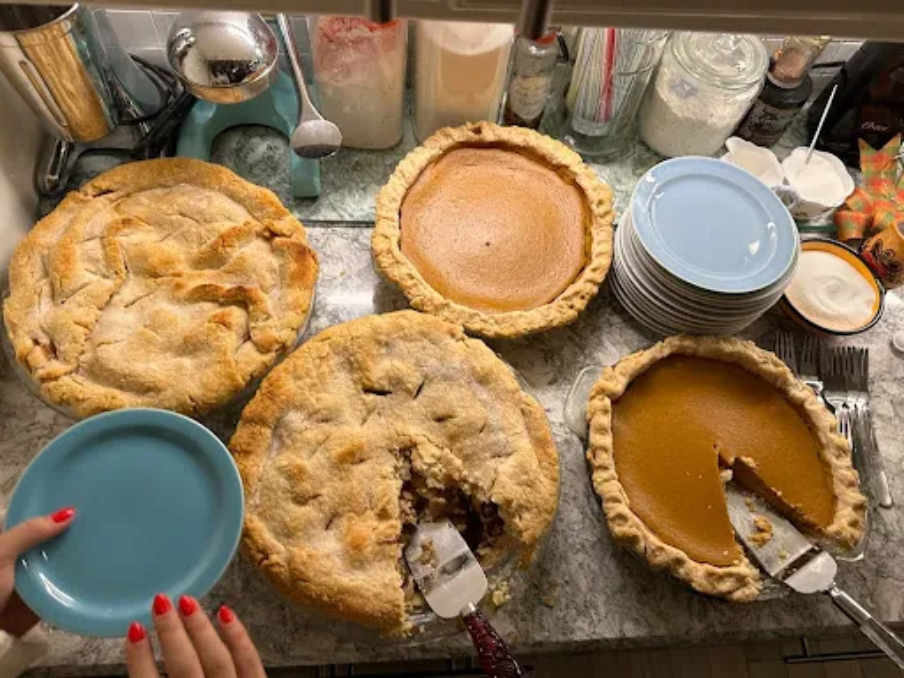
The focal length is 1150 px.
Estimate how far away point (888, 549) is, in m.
1.02
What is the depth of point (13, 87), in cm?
102.3
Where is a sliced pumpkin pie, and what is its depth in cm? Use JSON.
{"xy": [708, 444], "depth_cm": 100.4}
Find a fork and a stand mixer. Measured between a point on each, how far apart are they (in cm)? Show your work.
Fork: at (867, 426), depth ≈ 104.5 cm
Stand mixer: at (244, 89), depth ≈ 103.2 cm
Gap in the image plane ≈ 64.3 cm
Depth gap = 104.5 - 103.2 = 1.3 cm
Straight-line distance = sqrt(gap in the image plane^2 + depth gap^2) = sqrt(64.3^2 + 1.3^2) = 64.3 cm
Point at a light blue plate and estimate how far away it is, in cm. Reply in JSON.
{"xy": [128, 518], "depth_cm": 85.5}
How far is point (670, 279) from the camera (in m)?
1.02
